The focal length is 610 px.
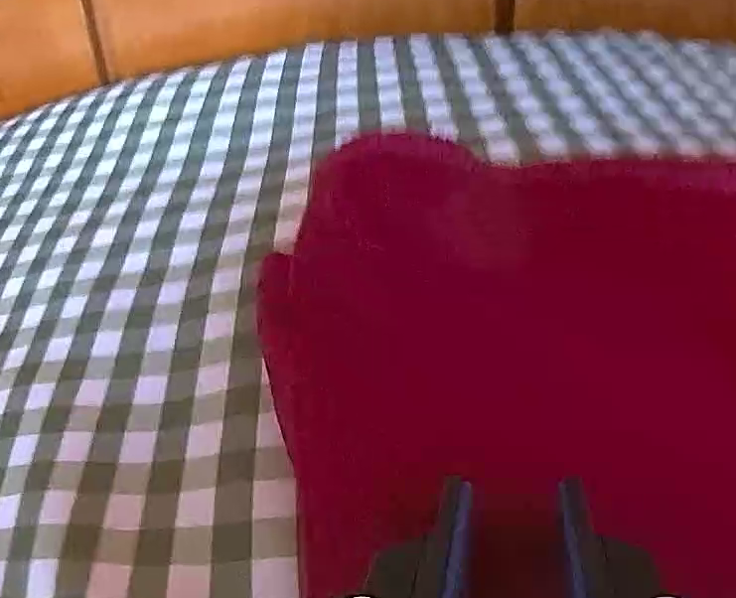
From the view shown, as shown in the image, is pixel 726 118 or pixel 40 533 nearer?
pixel 40 533

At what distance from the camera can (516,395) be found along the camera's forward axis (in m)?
0.179

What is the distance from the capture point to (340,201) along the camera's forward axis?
251 millimetres

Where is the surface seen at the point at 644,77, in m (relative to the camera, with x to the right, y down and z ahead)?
(0.200, -0.173, 0.405)

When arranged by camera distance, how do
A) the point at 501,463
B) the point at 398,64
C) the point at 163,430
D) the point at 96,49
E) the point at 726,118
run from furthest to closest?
1. the point at 96,49
2. the point at 398,64
3. the point at 726,118
4. the point at 163,430
5. the point at 501,463

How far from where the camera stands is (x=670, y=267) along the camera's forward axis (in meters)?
0.214

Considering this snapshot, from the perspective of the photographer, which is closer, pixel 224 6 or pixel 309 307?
pixel 309 307

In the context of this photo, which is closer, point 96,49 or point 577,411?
point 577,411

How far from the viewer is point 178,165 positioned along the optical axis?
0.351 meters

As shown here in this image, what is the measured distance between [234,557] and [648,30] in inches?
22.60

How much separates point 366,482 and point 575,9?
509 mm

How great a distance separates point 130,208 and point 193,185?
0.124ft

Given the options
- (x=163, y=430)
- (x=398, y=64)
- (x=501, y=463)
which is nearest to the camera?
(x=501, y=463)

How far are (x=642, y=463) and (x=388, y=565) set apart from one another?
0.101m

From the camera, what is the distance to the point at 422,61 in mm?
432

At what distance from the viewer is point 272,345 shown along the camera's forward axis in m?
0.204

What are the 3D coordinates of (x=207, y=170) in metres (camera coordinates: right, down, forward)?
(-0.095, -0.074, 0.340)

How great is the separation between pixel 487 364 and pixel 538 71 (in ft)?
1.001

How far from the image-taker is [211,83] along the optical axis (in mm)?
435

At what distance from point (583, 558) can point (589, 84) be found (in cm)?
38.6

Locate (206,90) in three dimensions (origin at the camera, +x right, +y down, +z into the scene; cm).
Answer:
(-12.6, -15.3, 42.5)

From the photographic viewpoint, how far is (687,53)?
0.442m

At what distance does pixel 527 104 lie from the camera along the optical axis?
0.372m
